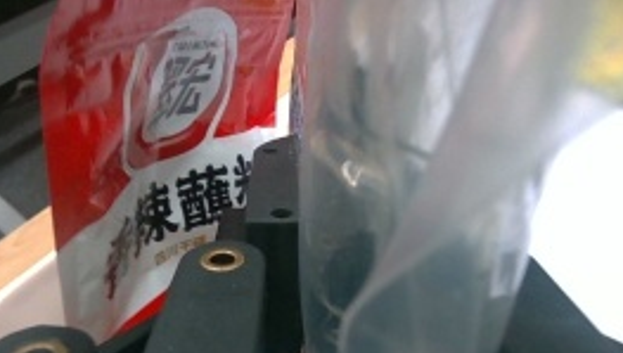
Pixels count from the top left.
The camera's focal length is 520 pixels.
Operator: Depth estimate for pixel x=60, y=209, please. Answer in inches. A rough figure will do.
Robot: Estimated at 6 inches.
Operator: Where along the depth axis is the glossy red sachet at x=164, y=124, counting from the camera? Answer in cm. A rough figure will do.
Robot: It's 20 centimeters away.
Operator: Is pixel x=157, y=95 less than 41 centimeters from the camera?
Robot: Yes.
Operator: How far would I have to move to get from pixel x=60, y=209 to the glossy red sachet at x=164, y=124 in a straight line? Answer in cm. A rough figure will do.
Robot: roughly 7 centimeters
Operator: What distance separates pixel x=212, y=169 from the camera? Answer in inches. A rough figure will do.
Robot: 9 inches, roughly.
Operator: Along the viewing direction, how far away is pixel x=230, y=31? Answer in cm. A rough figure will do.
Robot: Looks like 21 centimeters.
